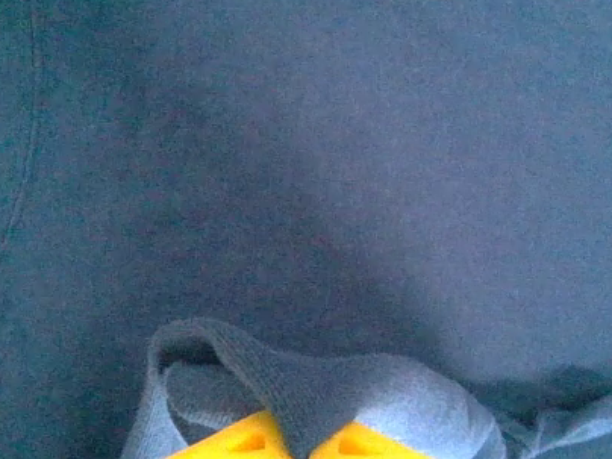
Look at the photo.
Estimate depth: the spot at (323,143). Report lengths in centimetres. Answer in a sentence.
I'd say 23.4 cm.
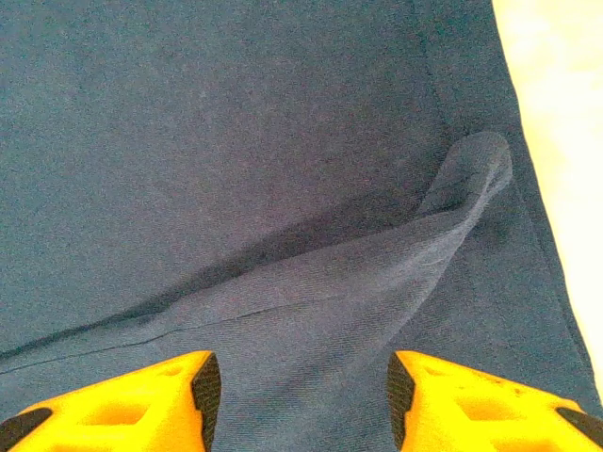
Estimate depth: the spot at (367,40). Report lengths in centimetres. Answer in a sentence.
I'd say 14.3 cm.
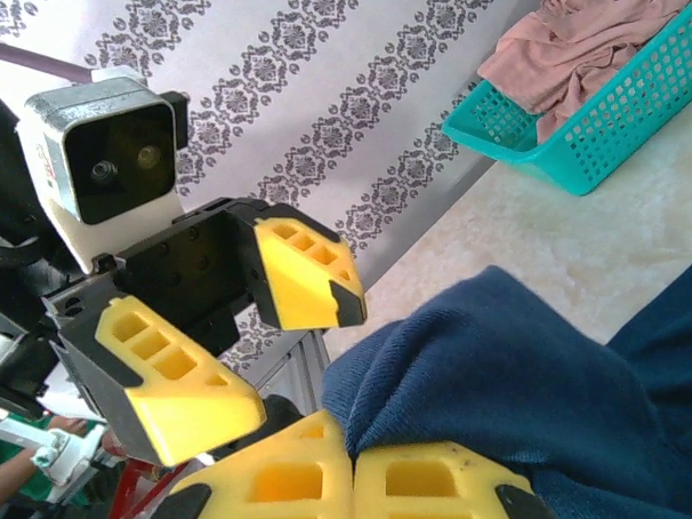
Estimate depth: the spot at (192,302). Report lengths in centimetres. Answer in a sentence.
I'd say 20.9 cm.
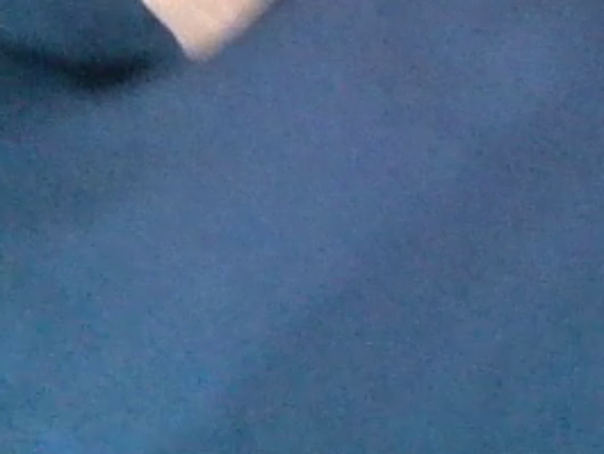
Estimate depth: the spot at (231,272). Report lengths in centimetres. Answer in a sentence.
I'd say 35.1 cm.
